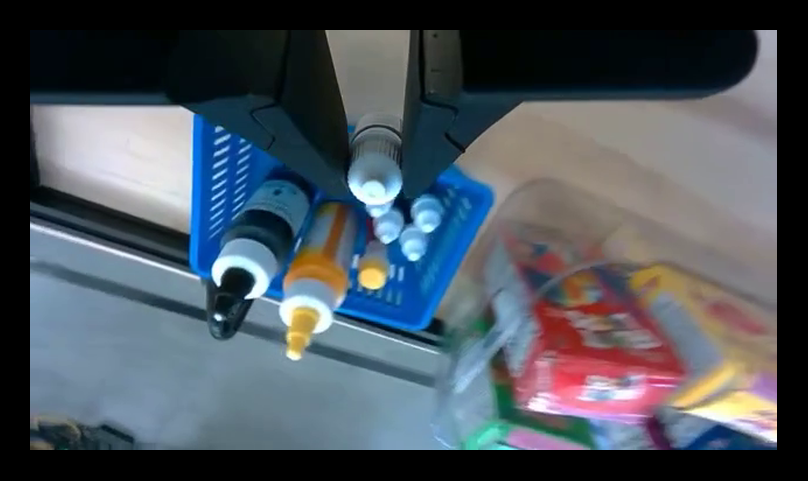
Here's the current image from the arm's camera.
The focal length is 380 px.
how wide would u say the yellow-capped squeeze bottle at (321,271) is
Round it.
I'd put it at 3 centimetres.

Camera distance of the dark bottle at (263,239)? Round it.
It's 20 centimetres away.

